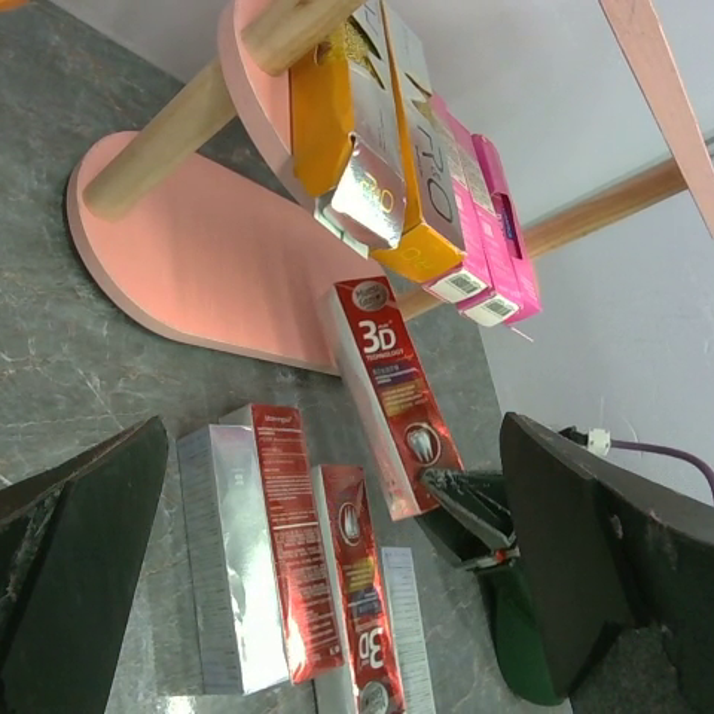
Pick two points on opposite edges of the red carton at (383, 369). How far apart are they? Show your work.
Actual size ≈ 19.7 cm
Endpoints: (351, 281), (433, 508)
Size in pixels = √((433 − 351)² + (508 − 281)²) = 241 px
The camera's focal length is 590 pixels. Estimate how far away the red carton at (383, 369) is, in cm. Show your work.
Depth = focal length × actual size / size in pixels = 590 × 19.7 / 241 = 48.2 cm
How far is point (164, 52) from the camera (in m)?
0.544
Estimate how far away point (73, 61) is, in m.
0.473
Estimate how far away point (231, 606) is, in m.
0.358
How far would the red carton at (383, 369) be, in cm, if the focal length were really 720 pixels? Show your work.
Depth = focal length × actual size / size in pixels = 720 × 19.7 / 241 = 58.9 cm
